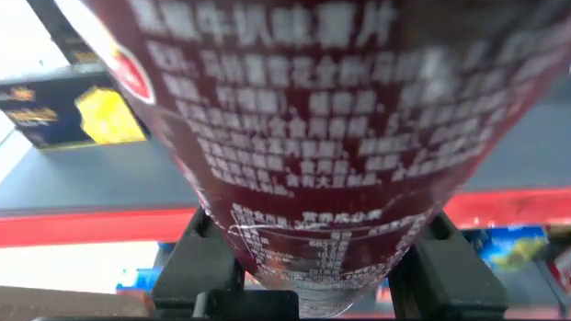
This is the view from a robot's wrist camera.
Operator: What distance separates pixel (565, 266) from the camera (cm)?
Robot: 59.6 cm
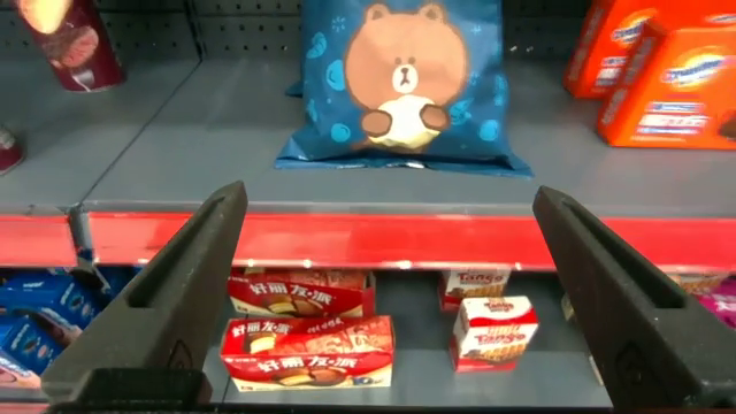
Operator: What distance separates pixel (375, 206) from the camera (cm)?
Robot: 29.0 cm
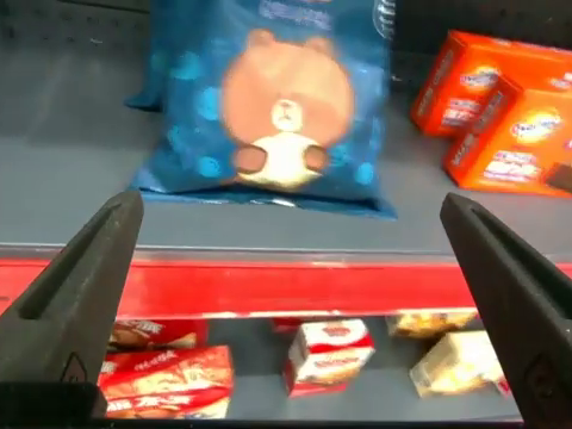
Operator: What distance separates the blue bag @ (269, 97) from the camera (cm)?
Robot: 25.1 cm
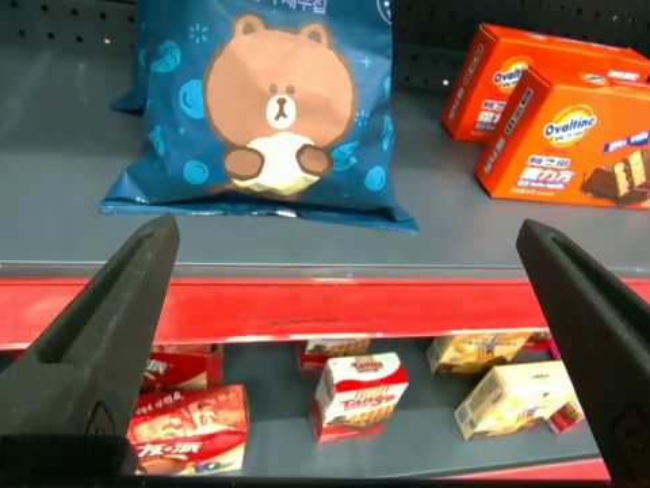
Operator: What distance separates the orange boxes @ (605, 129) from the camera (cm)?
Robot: 34.9 cm
